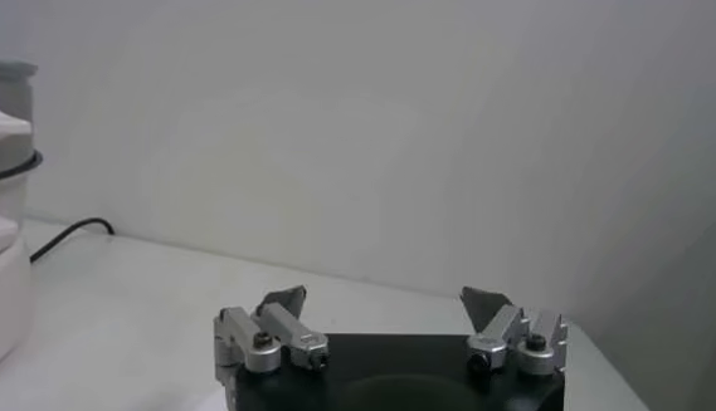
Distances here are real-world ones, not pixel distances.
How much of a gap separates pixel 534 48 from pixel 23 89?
0.479 m

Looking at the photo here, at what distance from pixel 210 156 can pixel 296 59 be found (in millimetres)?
170

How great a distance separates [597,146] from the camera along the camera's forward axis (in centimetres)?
47.5

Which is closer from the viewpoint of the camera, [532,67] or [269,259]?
[532,67]

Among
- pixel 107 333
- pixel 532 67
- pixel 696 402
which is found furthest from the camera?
pixel 696 402

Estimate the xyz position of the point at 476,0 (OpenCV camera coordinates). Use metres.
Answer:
(0.135, -0.233, 0.460)

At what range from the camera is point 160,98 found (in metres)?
0.538

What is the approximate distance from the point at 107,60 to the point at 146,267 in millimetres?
275

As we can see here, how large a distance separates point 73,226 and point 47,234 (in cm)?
6.2

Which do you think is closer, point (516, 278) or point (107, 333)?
point (107, 333)

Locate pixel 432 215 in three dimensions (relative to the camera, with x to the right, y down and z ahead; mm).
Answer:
(94, 13, 522)

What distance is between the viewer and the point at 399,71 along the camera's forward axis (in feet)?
1.601

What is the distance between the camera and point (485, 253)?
52.3 centimetres

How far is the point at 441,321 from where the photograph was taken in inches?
18.97

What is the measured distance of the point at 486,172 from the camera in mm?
500

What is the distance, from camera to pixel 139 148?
0.557 metres

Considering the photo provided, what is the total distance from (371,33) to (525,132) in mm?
217

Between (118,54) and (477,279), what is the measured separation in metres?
0.549

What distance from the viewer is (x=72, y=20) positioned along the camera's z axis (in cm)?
53.2

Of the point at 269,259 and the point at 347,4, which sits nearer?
the point at 347,4

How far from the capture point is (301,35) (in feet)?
1.626

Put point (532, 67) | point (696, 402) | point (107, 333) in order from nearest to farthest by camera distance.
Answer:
point (107, 333) → point (532, 67) → point (696, 402)

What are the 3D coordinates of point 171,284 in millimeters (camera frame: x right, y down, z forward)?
(-213, 90, 475)
